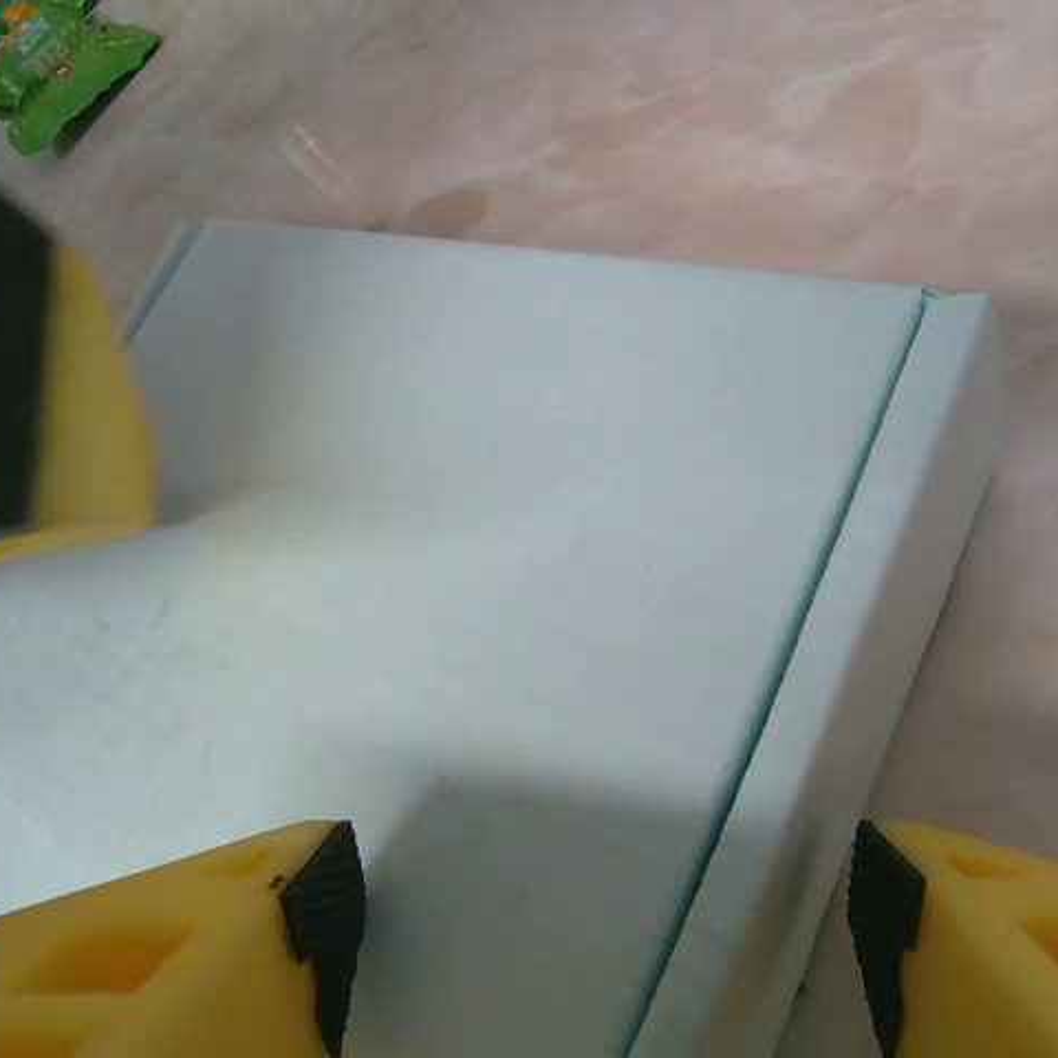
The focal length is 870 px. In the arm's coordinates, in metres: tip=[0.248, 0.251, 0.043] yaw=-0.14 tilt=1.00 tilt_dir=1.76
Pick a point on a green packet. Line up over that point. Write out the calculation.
Green packet: pixel (58, 60)
Spot straight below the gripper: (610, 865)
Gap right in the image ≈ -0.240 m
Gap up in the image ≈ 0.308 m
Image right, in the arm's axes = (cos(yaw), sin(yaw)) = (cos(-0.14), sin(-0.14)) = (0.990, -0.140)
Image up, in the arm's axes = (-sin(yaw), cos(yaw)) = (0.140, 0.990)
Move = gap right × image right + gap up × image up = -0.240 × (0.990, -0.140) + 0.308 × (0.140, 0.990) = (-0.194, 0.339) m
Goal = tip + move = (0.248, 0.251) + (-0.194, 0.339) = (0.054, 0.590) m
Distance to move = √((-0.194)² + 0.339²) = 0.391 m
Already lined up (within 0.02 m)? 0.391 ≥ 0.02, so no
